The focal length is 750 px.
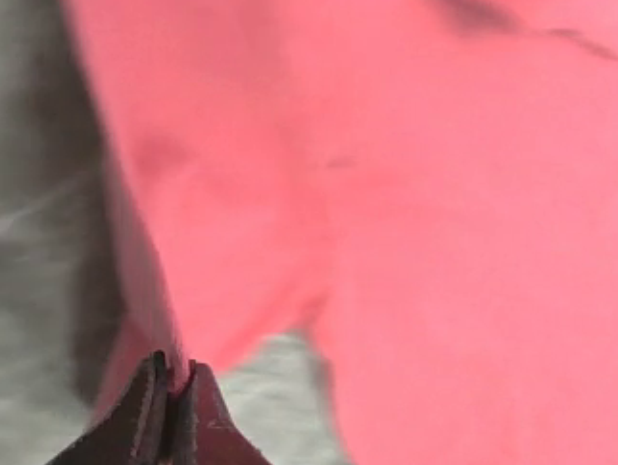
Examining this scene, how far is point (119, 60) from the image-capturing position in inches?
9.01

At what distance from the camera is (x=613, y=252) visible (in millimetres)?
454

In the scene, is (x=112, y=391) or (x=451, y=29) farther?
(x=451, y=29)

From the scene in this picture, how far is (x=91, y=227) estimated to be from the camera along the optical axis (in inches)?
9.74

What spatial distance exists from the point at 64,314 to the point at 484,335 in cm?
24.1

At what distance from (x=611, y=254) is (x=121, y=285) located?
30.4 centimetres

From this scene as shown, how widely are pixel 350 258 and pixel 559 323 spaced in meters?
0.19

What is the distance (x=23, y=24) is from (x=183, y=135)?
64mm

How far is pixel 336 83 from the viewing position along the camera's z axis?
0.930ft

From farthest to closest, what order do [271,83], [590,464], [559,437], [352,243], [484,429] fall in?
[590,464]
[559,437]
[484,429]
[352,243]
[271,83]

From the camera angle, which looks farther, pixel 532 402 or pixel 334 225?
pixel 532 402

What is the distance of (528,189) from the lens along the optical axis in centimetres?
37.9

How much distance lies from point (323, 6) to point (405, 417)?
22.9 centimetres

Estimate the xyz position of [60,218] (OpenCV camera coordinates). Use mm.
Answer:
(-81, -5, 239)

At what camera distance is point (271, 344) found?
1.061 feet

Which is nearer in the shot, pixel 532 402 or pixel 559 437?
pixel 532 402

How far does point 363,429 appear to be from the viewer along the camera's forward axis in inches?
15.31

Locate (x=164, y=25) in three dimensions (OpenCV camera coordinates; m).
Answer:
(-0.045, -0.064, 0.234)

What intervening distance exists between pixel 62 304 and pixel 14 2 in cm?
10.2

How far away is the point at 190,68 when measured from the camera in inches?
9.66

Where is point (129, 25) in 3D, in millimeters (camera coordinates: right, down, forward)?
(-54, -62, 226)

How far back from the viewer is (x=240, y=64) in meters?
0.26

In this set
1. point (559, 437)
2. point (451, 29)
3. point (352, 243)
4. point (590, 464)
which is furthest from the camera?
point (590, 464)
